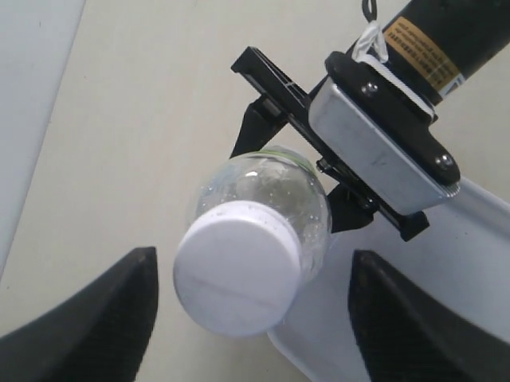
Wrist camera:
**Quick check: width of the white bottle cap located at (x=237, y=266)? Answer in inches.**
1.3 in wide.

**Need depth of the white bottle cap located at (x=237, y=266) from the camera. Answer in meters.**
I'd say 0.102 m.

